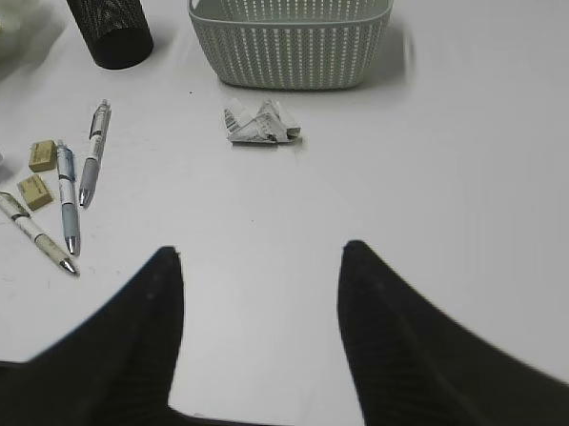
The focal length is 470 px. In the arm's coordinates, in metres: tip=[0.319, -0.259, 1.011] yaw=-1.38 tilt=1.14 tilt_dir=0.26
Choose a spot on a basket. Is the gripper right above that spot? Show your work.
Basket: pixel (275, 28)
Where the gripper would land: below the picture
Gap right in the picture ≈ 0.001 m
Gap up in the picture ≈ 0.335 m
Picture right, in the arm's axes = (cos(yaw), sin(yaw)) = (cos(-1.38), sin(-1.38)) = (0.190, -0.982)
Picture up, in the arm's axes = (-sin(yaw), cos(yaw)) = (0.982, 0.190)
Move = gap right * picture right + gap up * picture up = 0.001 * (0.190, -0.982) + 0.335 * (0.982, 0.190) = (0.329, 0.063) m
New position = tip + move = (0.319, -0.259) + (0.329, 0.063) = (0.648, -0.196) m
Distance to move = sqrt(0.329^2 + 0.063^2) = 0.335 m
Lined up (within 0.02 m)? 0.335 >= 0.02, so no
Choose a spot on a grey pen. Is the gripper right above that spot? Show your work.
Grey pen: pixel (99, 125)
Where the gripper would land: below the picture
Gap right in the picture ≈ -0.198 m
Gap up in the picture ≈ 0.313 m
Picture right, in the arm's axes = (cos(yaw), sin(yaw)) = (cos(-1.38), sin(-1.38)) = (0.190, -0.982)
Picture up, in the arm's axes = (-sin(yaw), cos(yaw)) = (0.982, 0.190)
Move = gap right * picture right + gap up * picture up = -0.198 * (0.190, -0.982) + 0.313 * (0.982, 0.190) = (0.270, 0.254) m
New position = tip + move = (0.319, -0.259) + (0.270, 0.254) = (0.589, -0.005) m
Distance to move = sqrt(0.270^2 + 0.254^2) = 0.371 m
Lined up (within 0.02 m)? 0.371 >= 0.02, so no
